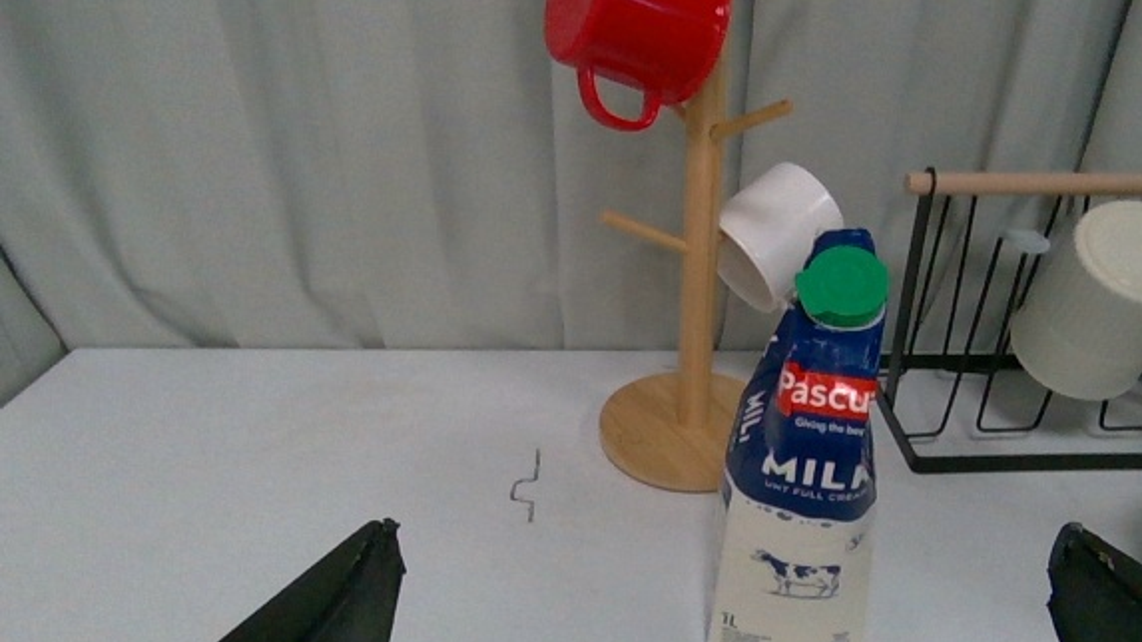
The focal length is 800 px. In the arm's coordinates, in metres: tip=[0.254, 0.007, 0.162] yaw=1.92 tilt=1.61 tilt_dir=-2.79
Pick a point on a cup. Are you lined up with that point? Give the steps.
Cup: at (634, 8)
Where the gripper would land if lowered straight down: below the picture
Error right in the picture ≈ -0.010 m
Error up in the picture ≈ 0.313 m
Picture right, in the arm's axes = (cos(yaw), sin(yaw)) = (cos(1.92), sin(1.92)) = (-0.342, 0.940)
Picture up, in the arm's axes = (-sin(yaw), cos(yaw)) = (-0.940, -0.342)
Move = error right × picture right + error up × picture up = -0.010 × (-0.342, 0.940) + 0.313 × (-0.940, -0.342) = (-0.291, -0.116) m
Goal = tip + move = (0.254, 0.007) + (-0.291, -0.116) = (-0.037, -0.109) m
Length of the move = √((-0.291)² + (-0.116)²) = 0.313 m
Lined up (within 0.02 m)? 0.313 ≥ 0.02, so no
